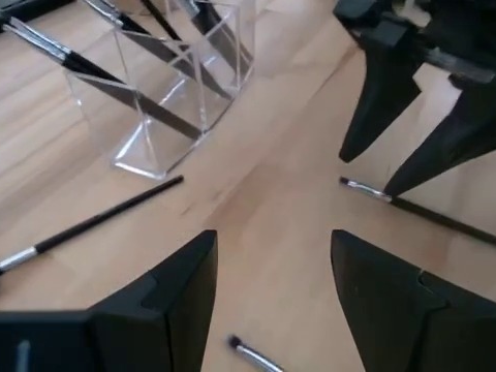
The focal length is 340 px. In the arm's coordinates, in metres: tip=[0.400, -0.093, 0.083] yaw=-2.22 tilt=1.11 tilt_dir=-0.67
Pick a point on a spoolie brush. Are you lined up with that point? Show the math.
Spoolie brush: pixel (57, 243)
Going straight down, the gripper lands at: (258, 343)
Offset right in the picture ≈ -0.127 m
Offset up in the picture ≈ 0.060 m
Picture right, in the arm's axes = (cos(yaw), sin(yaw)) = (cos(-2.22), sin(-2.22)) = (-0.605, -0.797)
Picture up, in the arm's axes = (-sin(yaw), cos(yaw)) = (0.797, -0.605)
Move = offset right * picture right + offset up * picture up = -0.127 * (-0.605, -0.797) + 0.060 * (0.797, -0.605) = (0.125, 0.065) m
Target = tip + move = (0.400, -0.093) + (0.125, 0.065) = (0.525, -0.028) m
Length of the move = sqrt(0.125^2 + 0.065^2) = 0.141 m
Lined up (within 0.02 m)? 0.141 >= 0.02, so no
